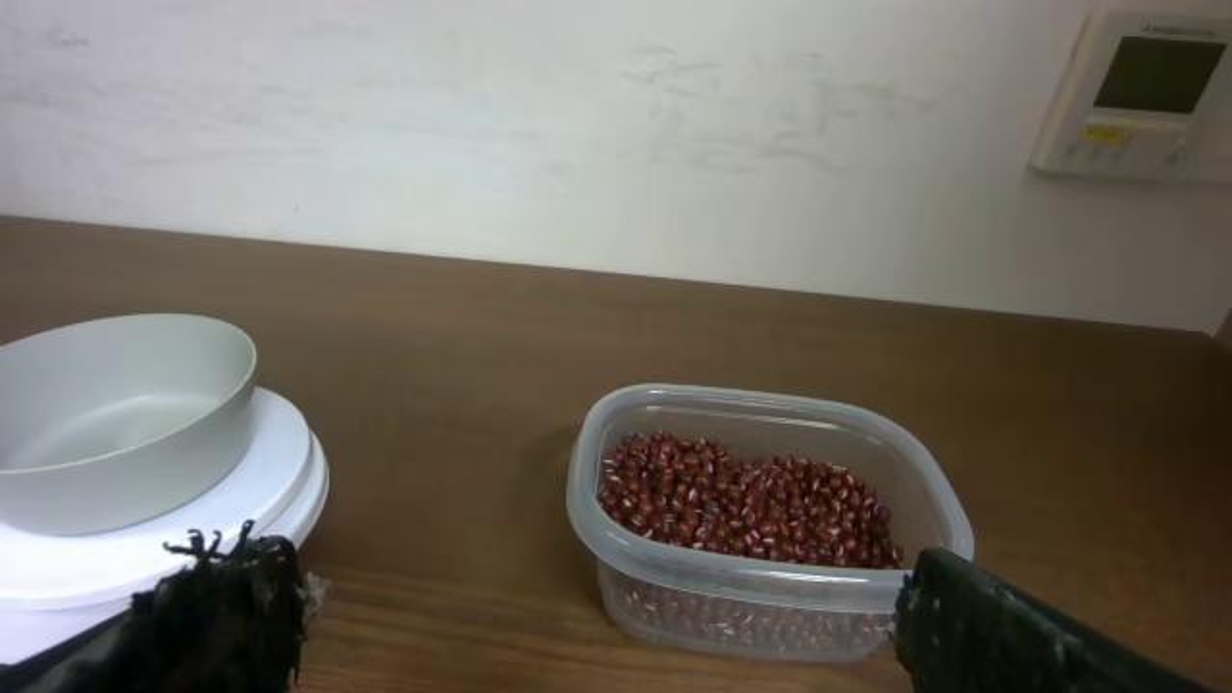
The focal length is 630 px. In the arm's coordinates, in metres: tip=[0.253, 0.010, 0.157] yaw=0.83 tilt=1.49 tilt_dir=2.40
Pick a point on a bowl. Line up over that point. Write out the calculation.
Bowl: pixel (126, 387)
Spot straight below the gripper: below the image
Gap right in the image ≈ -0.241 m
Gap up in the image ≈ 0.197 m
Image right, in the arm's axes = (cos(yaw), sin(yaw)) = (cos(0.83), sin(0.83)) = (0.675, 0.738)
Image up, in the arm's axes = (-sin(yaw), cos(yaw)) = (-0.738, 0.675)
Move = gap right · image right + gap up · image up = -0.241 · (0.675, 0.738) + 0.197 · (-0.738, 0.675) = (-0.308, -0.045) m
Target = tip + move = (0.253, 0.010) + (-0.308, -0.045) = (-0.055, -0.035) m
Length of the move = √((-0.308)² + (-0.045)²) = 0.311 m
Lined up already (within 0.02 m)? 0.311 ≥ 0.02, so no
